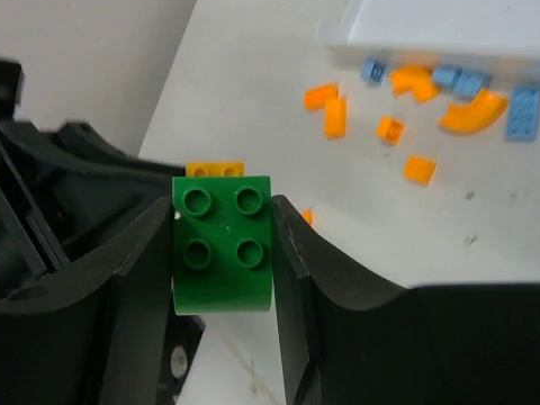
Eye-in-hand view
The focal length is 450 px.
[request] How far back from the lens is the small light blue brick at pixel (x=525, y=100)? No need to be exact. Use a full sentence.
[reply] The image puts the small light blue brick at pixel (x=525, y=100) at a depth of 25 cm.
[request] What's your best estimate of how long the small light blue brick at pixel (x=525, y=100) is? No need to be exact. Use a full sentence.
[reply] Tip to tip, the small light blue brick at pixel (x=525, y=100) measures about 3 cm.
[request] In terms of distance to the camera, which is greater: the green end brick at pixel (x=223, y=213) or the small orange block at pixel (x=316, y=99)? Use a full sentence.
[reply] From the camera's viewpoint, the farther of the green end brick at pixel (x=223, y=213) and the small orange block at pixel (x=316, y=99) is the small orange block.
